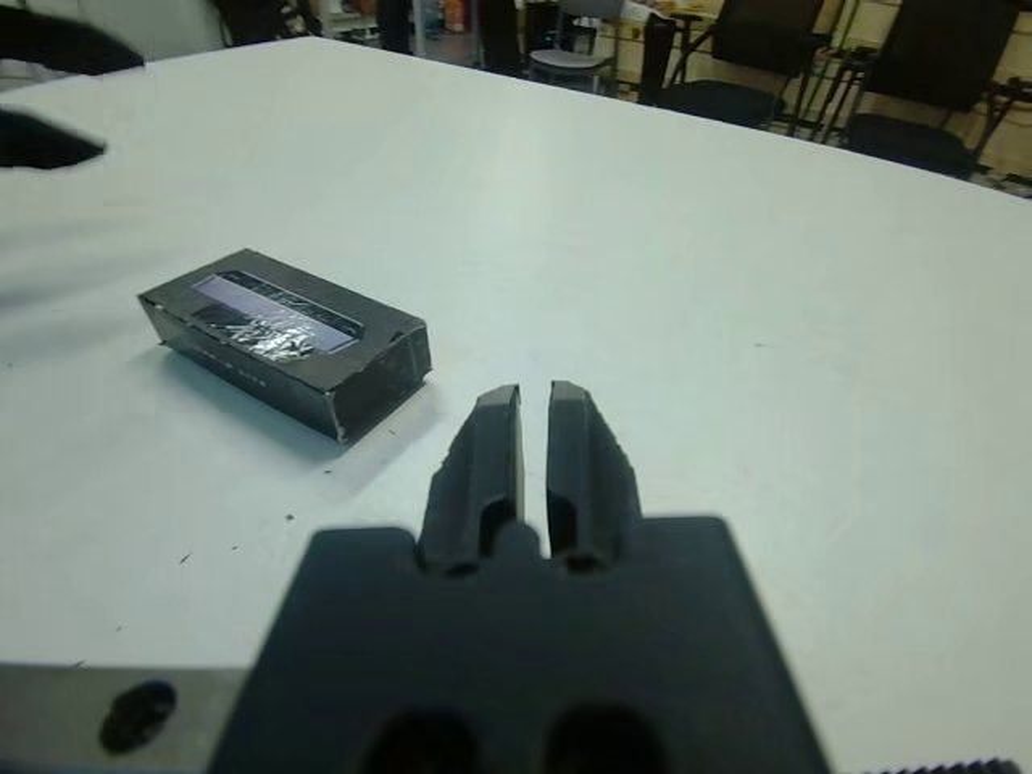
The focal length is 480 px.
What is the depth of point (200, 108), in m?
0.48
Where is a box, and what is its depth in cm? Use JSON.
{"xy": [313, 347], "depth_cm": 18.2}
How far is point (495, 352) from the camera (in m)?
0.23
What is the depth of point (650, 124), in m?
0.51
